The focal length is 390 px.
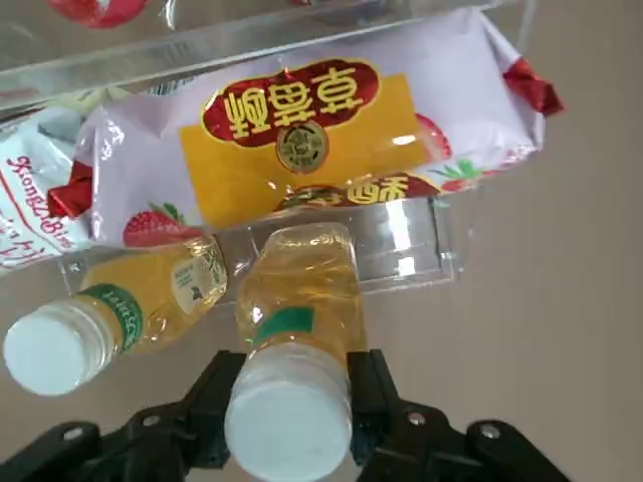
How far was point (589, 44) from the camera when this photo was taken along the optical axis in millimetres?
279

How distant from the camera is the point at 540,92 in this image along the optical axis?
0.418 ft

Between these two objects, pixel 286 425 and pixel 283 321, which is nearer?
pixel 286 425

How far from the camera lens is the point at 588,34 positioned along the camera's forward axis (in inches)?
10.92

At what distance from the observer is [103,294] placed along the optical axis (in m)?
0.200

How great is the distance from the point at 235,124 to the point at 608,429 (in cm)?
39.5

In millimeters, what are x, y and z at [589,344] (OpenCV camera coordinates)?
(220, 83, 320)

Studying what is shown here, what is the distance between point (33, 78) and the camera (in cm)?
16.2

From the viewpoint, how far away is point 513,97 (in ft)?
0.438

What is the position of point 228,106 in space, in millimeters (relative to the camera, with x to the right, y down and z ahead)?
(-34, -48, 135)

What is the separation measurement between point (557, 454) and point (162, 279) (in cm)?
36.1

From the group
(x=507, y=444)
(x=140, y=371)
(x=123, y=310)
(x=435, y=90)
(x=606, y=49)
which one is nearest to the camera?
(x=507, y=444)

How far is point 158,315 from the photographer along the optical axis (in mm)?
227

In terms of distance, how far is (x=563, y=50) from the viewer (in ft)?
0.920

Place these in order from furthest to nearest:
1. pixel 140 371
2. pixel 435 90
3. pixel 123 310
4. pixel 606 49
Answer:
pixel 140 371 → pixel 606 49 → pixel 123 310 → pixel 435 90

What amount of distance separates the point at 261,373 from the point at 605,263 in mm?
313

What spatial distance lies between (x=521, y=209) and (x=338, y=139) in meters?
0.227

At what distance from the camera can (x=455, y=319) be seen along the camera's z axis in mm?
323

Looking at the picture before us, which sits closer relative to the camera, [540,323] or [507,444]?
[507,444]

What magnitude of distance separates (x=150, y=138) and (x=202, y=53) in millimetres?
45

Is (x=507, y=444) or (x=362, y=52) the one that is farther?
(x=362, y=52)

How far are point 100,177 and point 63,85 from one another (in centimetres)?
5.2

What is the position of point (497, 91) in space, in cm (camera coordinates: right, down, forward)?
(5.9, -5.2, 13.0)
